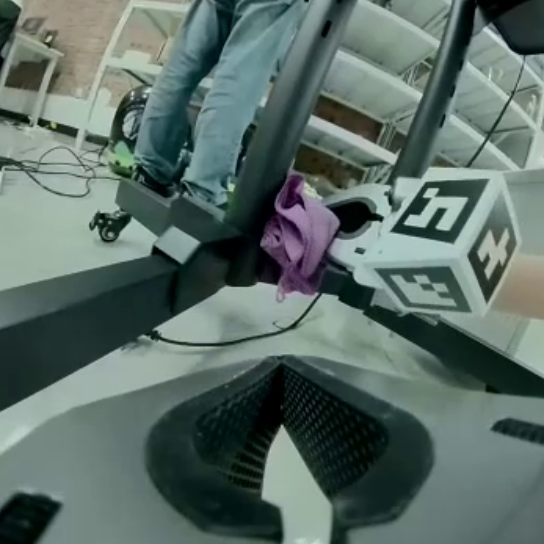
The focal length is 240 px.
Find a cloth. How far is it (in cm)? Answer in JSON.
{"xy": [303, 232], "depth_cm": 20.4}
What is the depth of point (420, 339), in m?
0.301
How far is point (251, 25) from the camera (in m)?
0.576
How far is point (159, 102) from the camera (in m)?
0.657
